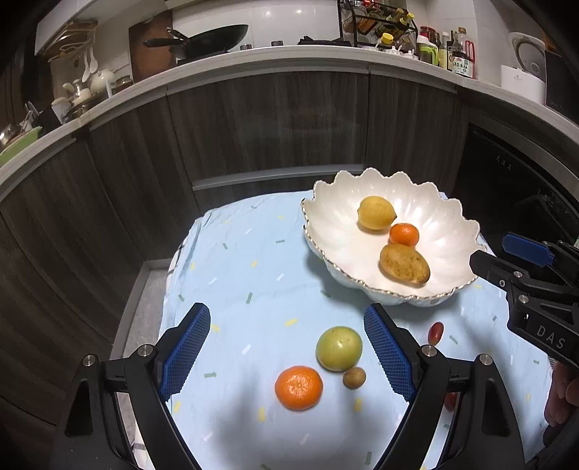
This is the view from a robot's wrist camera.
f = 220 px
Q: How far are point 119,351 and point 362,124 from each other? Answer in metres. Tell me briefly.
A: roughly 1.204 metres
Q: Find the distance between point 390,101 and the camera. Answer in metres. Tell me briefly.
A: Maybe 0.518 metres.
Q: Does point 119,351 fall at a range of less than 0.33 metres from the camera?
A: No.
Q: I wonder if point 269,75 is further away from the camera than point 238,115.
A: No.
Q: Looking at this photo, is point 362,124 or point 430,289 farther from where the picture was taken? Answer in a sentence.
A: The farther one is point 362,124.
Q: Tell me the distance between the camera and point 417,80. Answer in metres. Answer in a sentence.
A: I'd estimate 0.454 metres.
